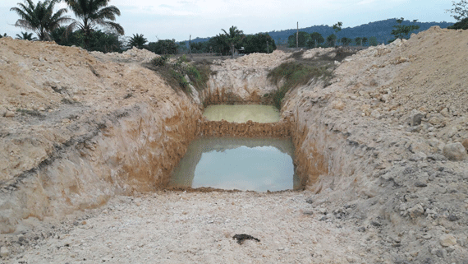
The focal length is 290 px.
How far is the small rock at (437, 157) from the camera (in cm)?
539.1
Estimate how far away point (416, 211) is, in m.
4.227
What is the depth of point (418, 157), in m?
5.590
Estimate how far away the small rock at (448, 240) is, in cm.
351.0
